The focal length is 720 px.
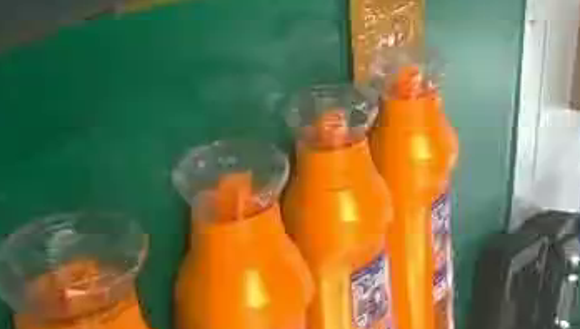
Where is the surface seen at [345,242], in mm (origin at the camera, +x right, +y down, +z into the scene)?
(37, 49, 466)

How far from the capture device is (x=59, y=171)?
1.140ft

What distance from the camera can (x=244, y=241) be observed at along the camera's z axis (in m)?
0.389

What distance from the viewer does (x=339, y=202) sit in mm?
460

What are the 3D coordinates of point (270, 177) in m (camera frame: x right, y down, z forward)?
(-0.009, 0.006, 0.392)

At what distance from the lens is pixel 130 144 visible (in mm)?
378

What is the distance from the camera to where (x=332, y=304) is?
477mm

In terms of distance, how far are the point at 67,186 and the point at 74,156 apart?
0.014 metres

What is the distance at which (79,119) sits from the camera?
1.147 ft

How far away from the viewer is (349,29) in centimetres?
51.8

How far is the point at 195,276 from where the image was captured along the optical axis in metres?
0.398

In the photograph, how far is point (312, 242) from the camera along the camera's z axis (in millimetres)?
465

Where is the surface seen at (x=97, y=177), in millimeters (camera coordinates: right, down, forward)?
(-90, 5, 366)
